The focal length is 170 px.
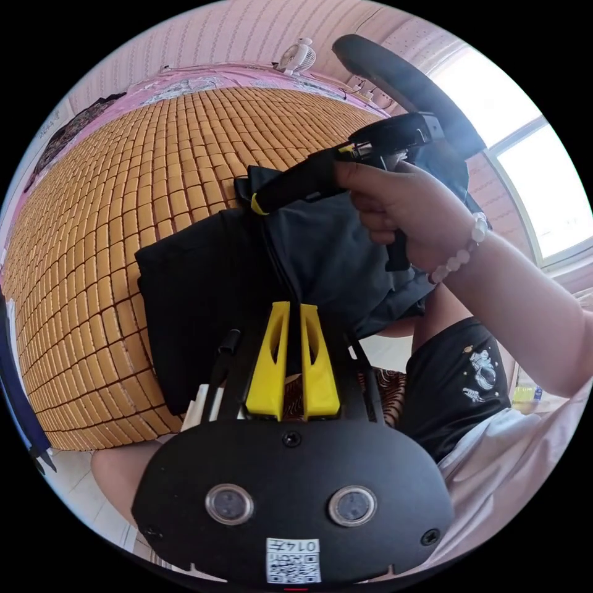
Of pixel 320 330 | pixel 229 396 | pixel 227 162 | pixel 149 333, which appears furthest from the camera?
pixel 227 162

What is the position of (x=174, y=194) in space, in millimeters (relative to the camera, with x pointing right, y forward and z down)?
(-164, 167, -142)

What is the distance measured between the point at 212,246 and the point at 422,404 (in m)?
0.359

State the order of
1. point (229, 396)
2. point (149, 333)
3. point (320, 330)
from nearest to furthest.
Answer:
point (229, 396)
point (320, 330)
point (149, 333)

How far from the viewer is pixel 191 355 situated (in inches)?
5.78

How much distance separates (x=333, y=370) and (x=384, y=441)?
0.038 m

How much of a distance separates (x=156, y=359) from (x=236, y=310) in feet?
0.321

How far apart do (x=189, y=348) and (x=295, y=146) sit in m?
0.384

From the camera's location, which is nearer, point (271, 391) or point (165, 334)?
point (271, 391)

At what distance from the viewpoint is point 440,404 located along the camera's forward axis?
17.8cm

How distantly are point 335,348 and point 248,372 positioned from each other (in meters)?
0.044

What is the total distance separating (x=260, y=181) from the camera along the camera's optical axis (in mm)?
207

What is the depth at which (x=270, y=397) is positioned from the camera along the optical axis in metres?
0.063

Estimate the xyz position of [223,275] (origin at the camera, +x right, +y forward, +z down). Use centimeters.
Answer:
(-7.8, 16.8, -2.9)

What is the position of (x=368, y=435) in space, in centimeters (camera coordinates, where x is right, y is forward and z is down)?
(2.3, 4.5, 4.4)

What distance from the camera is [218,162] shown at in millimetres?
199

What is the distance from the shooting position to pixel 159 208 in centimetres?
15.9

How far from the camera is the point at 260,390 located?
0.066 m

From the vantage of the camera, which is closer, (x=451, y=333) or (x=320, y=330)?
(x=320, y=330)

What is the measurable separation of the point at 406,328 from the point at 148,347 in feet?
1.681

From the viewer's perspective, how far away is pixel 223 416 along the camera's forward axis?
0.179ft

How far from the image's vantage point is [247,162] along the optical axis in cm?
21.4

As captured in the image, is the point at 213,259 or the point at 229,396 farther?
the point at 213,259
